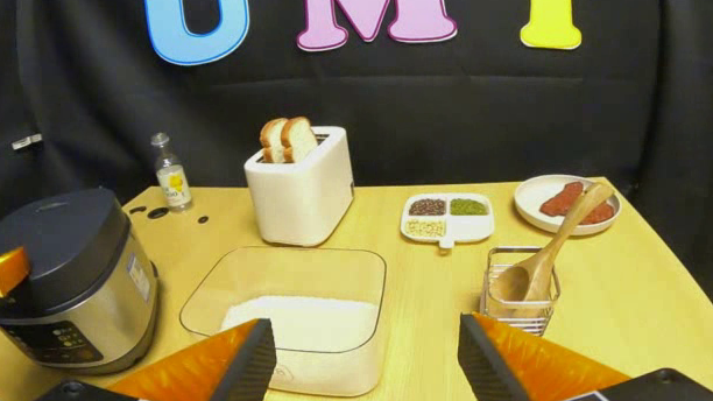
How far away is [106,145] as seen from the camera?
868 millimetres

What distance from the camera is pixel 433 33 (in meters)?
0.74

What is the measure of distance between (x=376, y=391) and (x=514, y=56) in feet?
2.65

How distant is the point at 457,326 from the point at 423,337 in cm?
4.4

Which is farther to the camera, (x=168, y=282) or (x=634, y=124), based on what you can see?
(x=634, y=124)

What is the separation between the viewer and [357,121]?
845 millimetres

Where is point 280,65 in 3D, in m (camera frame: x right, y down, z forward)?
(-0.175, -0.342, 0.784)

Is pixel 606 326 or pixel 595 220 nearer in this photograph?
pixel 606 326

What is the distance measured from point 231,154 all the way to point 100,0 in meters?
0.60

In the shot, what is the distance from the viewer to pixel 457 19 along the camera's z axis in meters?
0.72

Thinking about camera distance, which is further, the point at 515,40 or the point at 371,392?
the point at 515,40

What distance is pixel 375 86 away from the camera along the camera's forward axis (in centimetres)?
80.3

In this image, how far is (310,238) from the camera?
2.036 feet

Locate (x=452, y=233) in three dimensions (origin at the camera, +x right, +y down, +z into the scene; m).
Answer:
(0.156, 0.064, 0.597)

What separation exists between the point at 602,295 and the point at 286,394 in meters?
0.41

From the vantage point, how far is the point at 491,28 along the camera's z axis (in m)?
0.72

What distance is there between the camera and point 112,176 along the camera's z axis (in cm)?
92.3
